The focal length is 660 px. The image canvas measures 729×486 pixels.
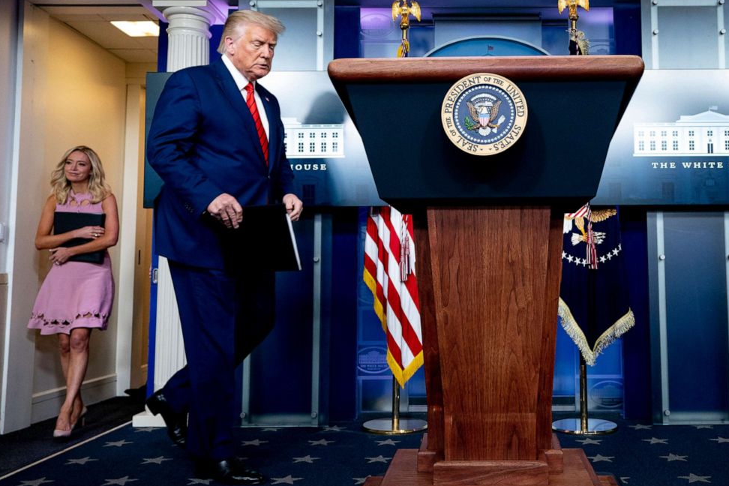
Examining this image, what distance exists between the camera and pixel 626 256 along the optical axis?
329 centimetres

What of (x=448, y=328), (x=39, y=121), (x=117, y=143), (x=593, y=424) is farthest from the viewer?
(x=117, y=143)

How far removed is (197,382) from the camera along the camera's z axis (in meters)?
2.01

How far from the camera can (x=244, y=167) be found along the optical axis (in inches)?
81.3

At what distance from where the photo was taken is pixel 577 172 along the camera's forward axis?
4.09 ft

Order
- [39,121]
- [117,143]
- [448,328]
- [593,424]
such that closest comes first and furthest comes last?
[448,328]
[593,424]
[39,121]
[117,143]

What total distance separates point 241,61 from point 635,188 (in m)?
1.95

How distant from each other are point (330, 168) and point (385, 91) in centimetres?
191

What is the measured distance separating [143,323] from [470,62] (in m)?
4.09

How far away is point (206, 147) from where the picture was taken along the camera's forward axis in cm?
205

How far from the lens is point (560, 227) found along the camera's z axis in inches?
52.8

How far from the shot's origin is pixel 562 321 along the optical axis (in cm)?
297

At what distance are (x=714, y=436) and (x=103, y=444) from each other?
2.52m

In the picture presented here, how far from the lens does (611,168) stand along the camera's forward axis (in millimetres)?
3091

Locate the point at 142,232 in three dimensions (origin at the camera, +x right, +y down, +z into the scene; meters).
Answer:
(-1.55, -0.08, 4.62)

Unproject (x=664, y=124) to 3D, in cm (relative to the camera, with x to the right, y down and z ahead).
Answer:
(141, -56, 311)

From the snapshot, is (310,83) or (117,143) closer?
(310,83)

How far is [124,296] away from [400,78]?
12.1ft

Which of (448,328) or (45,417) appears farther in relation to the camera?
(45,417)

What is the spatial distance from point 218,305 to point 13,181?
1961mm

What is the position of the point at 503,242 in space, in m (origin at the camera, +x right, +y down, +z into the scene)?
(0.27, 0.00, 1.27)

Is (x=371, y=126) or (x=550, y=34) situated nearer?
(x=371, y=126)

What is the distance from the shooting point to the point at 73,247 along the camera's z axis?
3218mm
